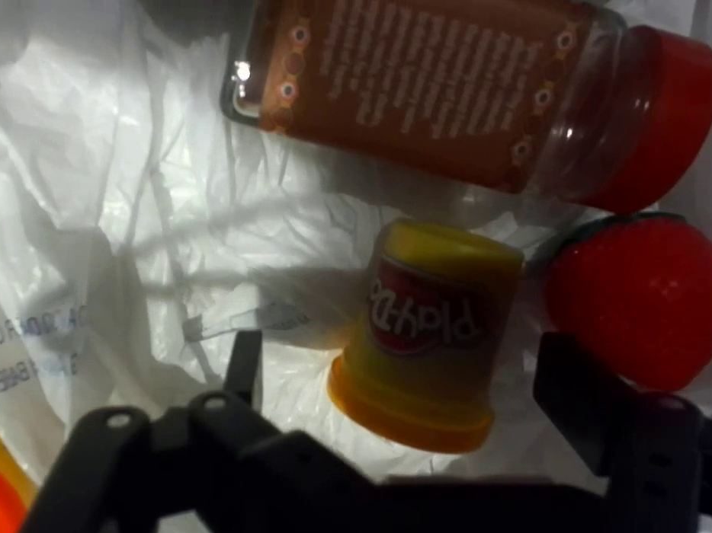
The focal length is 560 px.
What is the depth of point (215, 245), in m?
0.180
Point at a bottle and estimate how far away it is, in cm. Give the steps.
Location: (517, 96)
Edge pixels: (234, 36), (710, 129)
Size in the image = sqrt((710 - 234)^2 + (129 - 36)^2) = 485 px
True size ≈ 11.0 cm
Depth = focal length * true size / size in the image = 560 * 11.0 / 485 = 12.7 cm
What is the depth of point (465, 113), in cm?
12.5
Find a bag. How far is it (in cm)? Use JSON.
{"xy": [90, 223], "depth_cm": 16.3}
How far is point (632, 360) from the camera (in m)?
0.153
